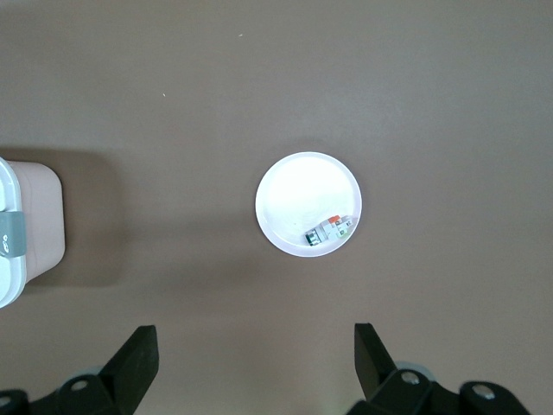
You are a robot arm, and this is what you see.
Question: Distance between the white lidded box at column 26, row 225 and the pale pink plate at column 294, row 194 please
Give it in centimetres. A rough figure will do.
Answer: 42

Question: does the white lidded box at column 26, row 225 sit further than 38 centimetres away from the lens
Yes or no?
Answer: yes

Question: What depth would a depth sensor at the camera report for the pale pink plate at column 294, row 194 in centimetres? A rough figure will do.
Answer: 58

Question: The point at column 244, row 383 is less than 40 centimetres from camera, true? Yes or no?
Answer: no

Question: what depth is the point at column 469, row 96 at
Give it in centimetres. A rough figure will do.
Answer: 56

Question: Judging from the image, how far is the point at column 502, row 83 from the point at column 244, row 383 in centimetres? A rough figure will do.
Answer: 71

